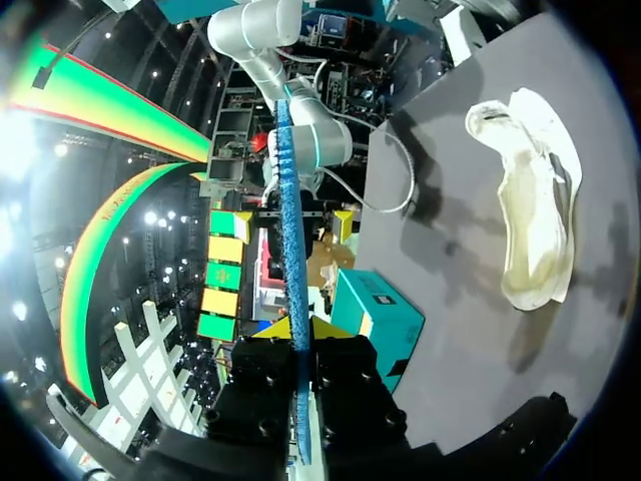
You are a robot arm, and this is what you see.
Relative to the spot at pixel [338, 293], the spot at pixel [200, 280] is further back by 19ft.
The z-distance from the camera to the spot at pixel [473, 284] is 1ft.
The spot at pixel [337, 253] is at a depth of 11ft.
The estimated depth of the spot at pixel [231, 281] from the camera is 22ft.
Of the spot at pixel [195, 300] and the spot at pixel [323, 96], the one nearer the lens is the spot at pixel [323, 96].
